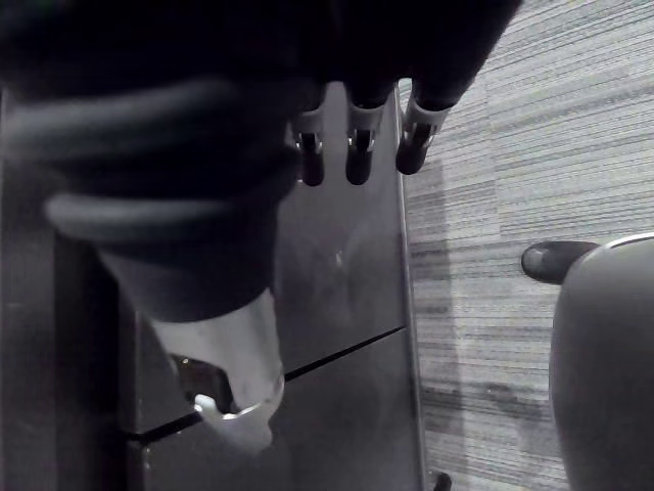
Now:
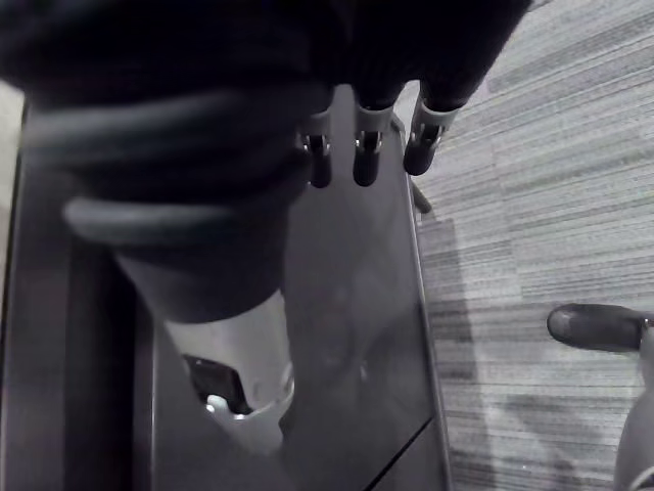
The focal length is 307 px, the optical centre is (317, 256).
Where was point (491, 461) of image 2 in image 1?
[459, 387]
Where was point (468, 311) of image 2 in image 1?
[448, 250]
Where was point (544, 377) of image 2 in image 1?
[513, 310]
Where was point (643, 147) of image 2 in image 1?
[630, 87]
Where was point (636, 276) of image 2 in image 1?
[610, 214]
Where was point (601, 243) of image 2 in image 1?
[580, 182]
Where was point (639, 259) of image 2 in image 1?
[615, 197]
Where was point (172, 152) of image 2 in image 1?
on the gripper
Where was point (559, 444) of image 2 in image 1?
[522, 370]
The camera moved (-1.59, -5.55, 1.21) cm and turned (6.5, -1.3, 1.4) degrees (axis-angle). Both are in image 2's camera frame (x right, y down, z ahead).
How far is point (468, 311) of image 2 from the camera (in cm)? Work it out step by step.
Same point in image 1: (448, 250)
Lens distortion: small
With the camera's turn undone = (448, 250) rotated by (-6.5, 1.3, -1.4) degrees = (457, 282)
Shift in y = 282 - 311 = -29 px
Pixels from centre = 282 - 256 = 26 px
Depth = (focal length * move down - pixels from centre * move ahead) / shift = (307 * (-5.55) - 26 * 1.21) / (-29) = (-1703.85 - 31.46) / (-29) = -1735.31 / (-29) = 59.8 cm
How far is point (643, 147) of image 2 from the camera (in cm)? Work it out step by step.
Same point in image 1: (630, 87)
Lens distortion: too large to triangulate
Depth: about 49.2 cm
